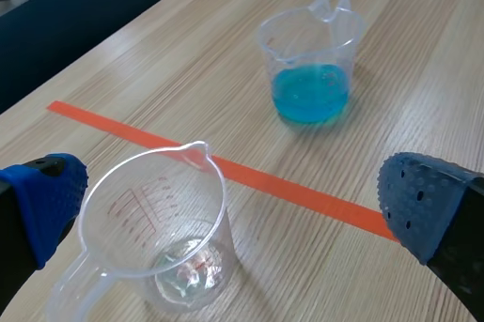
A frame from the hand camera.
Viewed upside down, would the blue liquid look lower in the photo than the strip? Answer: yes
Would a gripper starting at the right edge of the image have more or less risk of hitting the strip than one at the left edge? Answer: more
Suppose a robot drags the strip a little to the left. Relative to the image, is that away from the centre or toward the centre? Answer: toward the centre
